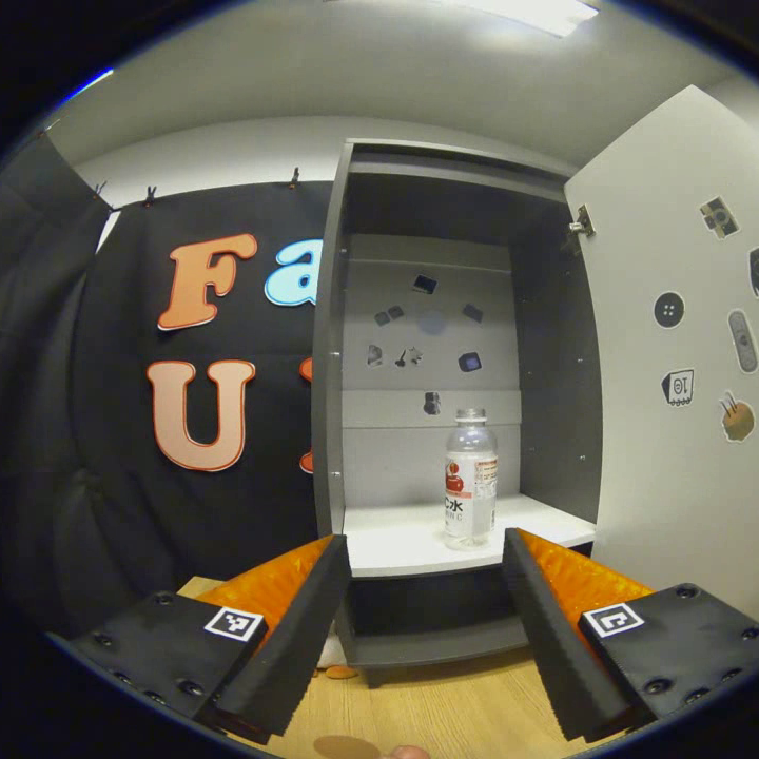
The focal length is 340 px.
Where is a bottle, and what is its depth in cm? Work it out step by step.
Pixel: (472, 446)
Edge pixels: (444, 479), (497, 479)
Apparent size = 497 - 444 = 53 px
True size: about 6.3 cm
Depth = focal length * true size / apparent size = 340 * 6.3 / 53 = 40.4 cm
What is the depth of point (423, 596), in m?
0.52
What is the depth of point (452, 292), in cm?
68.0
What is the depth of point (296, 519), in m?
0.71
